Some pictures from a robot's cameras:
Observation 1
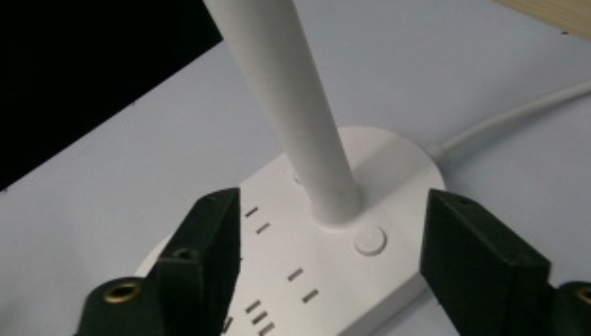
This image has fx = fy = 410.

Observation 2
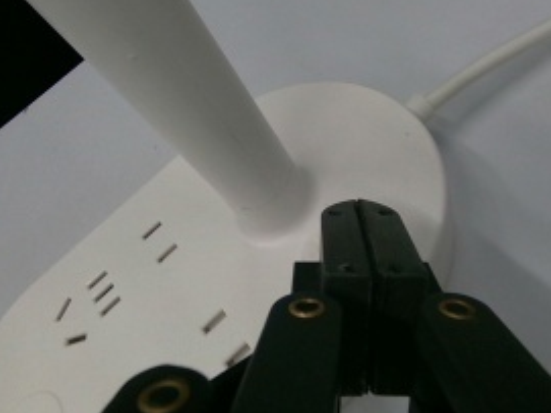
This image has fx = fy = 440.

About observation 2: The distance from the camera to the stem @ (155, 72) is 3.3in.
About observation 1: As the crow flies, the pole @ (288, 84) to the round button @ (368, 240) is 3.6in.
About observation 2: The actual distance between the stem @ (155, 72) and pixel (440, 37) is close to 5.9in.
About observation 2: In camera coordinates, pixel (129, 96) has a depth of 3.5in.
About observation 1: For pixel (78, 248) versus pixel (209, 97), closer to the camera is pixel (78, 248).
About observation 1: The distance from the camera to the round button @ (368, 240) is 7.4in.
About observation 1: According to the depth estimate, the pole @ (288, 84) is 5.0in from the camera.
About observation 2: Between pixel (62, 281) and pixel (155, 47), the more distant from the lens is pixel (62, 281).
